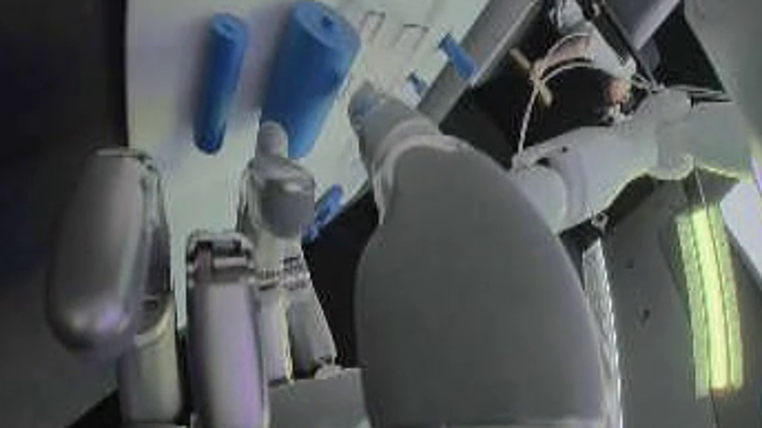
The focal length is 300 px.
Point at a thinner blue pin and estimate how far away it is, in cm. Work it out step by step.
Pixel: (218, 83)
Endpoints: (210, 151), (231, 15)
Size in the image = √((231 − 210)² + (151 − 15)²) = 138 px
Actual size ≈ 4.7 cm
Depth = focal length × actual size ÷ size in the image = 300 × 4.7 ÷ 138 = 10.2 cm
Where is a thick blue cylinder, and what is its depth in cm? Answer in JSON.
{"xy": [311, 74], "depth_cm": 12.3}
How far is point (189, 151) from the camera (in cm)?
13.5
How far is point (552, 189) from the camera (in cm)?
34.2
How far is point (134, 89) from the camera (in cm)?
8.9
